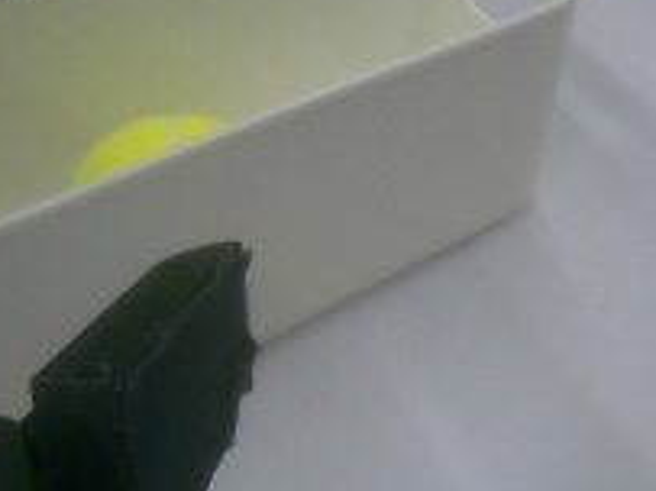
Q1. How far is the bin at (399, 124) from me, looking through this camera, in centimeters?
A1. 18.9 cm

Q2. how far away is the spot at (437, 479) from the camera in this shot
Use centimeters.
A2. 20.5 cm

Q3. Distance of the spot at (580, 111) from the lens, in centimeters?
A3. 28.8 cm

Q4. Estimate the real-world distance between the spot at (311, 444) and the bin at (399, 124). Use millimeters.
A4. 100 mm

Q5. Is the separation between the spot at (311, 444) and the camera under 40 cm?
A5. yes

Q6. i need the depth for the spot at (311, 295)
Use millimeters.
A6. 228 mm

